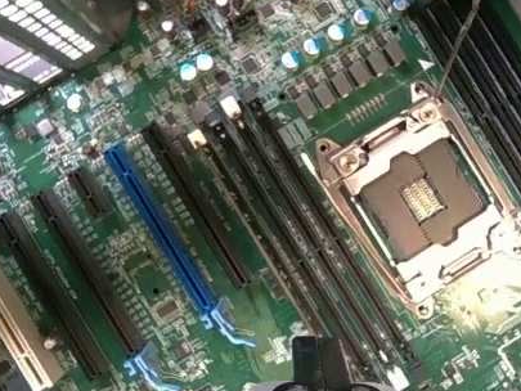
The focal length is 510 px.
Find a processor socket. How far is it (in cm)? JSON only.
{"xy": [414, 187], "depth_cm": 25.0}
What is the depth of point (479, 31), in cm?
25.2
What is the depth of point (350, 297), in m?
0.246
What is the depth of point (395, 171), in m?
0.249
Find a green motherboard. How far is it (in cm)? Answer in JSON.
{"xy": [510, 337], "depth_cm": 25.0}
